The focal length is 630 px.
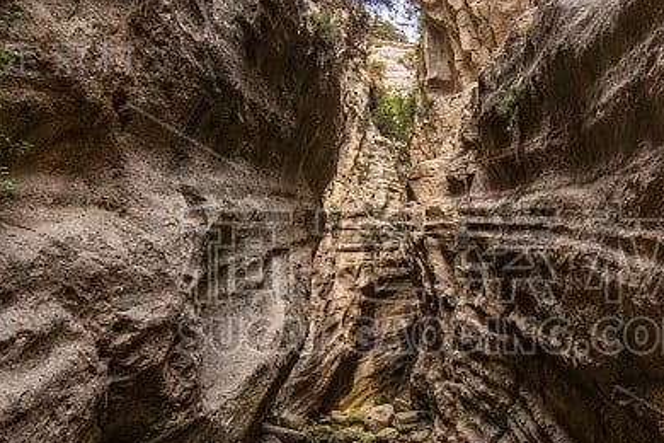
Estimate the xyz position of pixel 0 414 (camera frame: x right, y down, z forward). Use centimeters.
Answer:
(-167, 101, 351)

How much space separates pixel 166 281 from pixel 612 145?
4517 mm

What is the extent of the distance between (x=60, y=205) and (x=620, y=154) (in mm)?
4983

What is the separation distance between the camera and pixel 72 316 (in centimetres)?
429

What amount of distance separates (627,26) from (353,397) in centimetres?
999

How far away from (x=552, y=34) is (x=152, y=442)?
6232 mm

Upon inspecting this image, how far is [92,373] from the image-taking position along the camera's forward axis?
4280mm

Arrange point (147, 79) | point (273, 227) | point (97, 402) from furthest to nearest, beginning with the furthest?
point (273, 227) > point (147, 79) > point (97, 402)

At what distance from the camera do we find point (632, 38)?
5.67 m

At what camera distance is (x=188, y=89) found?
595 cm

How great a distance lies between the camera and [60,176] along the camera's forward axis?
482cm

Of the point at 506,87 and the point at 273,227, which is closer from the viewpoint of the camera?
the point at 273,227

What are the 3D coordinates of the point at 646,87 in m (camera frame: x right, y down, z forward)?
(2.73, -1.16, 5.26)

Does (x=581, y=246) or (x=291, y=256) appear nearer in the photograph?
(x=581, y=246)

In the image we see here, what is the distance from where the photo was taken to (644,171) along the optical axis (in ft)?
17.8

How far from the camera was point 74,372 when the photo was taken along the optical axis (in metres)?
4.10

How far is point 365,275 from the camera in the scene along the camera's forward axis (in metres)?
14.7

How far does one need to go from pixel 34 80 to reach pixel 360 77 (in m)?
13.7

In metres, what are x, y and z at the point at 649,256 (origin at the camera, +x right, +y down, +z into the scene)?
(2.80, 0.30, 5.22)

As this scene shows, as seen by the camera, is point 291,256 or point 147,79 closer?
point 147,79

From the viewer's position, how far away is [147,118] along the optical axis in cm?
564

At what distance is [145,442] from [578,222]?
4.98 metres

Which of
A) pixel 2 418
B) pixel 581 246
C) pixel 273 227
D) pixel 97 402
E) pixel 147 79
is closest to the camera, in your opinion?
pixel 2 418
